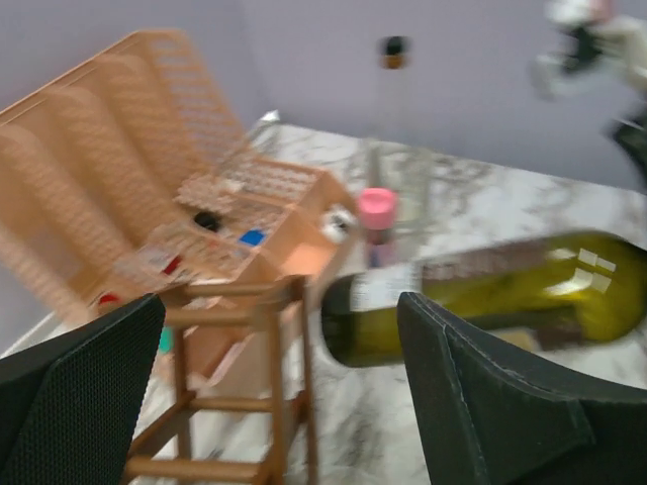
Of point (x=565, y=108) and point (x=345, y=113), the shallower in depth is point (x=565, y=108).
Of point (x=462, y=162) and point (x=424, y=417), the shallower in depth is point (x=424, y=417).
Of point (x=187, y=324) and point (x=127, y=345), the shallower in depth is point (x=127, y=345).
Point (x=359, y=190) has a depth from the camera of 70.3 centimetres.
